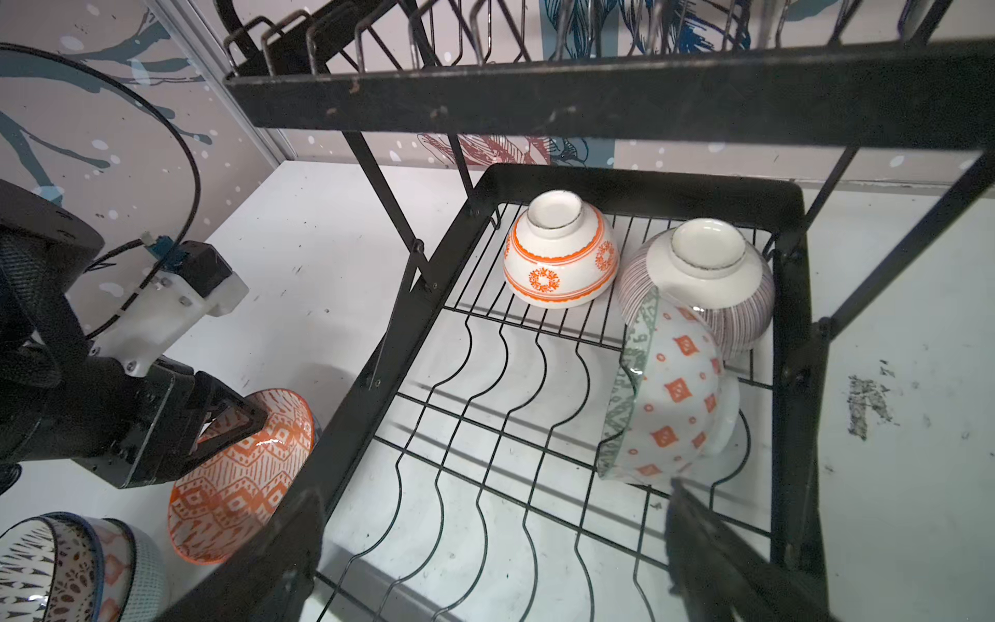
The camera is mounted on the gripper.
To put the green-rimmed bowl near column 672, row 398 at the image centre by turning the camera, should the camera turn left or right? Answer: Right.
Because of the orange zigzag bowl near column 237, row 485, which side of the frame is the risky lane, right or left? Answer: Left.
